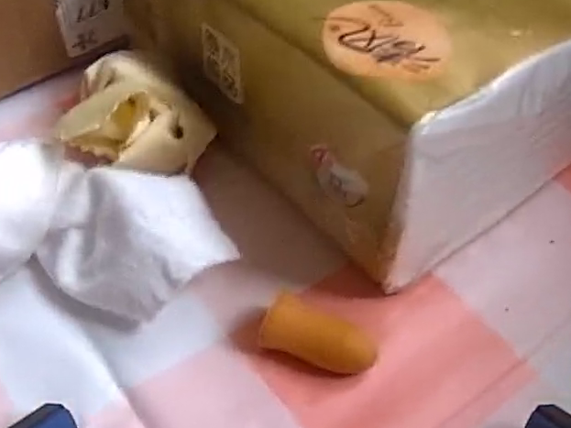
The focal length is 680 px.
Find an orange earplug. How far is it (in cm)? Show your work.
Position in the image: (320, 335)
Edge pixels: (264, 316), (376, 355)
Apparent size = √((376 − 264)² + (355 − 316)²) = 119 px
True size ≈ 2.8 cm
Depth = focal length × true size / apparent size = 680 × 2.8 / 119 = 16.0 cm
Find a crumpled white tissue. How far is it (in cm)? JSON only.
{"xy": [33, 211], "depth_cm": 16.3}
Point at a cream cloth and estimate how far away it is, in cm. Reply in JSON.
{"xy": [135, 115], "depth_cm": 16.9}
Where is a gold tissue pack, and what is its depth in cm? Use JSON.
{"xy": [365, 38], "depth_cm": 14.7}
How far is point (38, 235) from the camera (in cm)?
16.7
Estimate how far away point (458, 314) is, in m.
0.174
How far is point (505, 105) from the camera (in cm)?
14.8
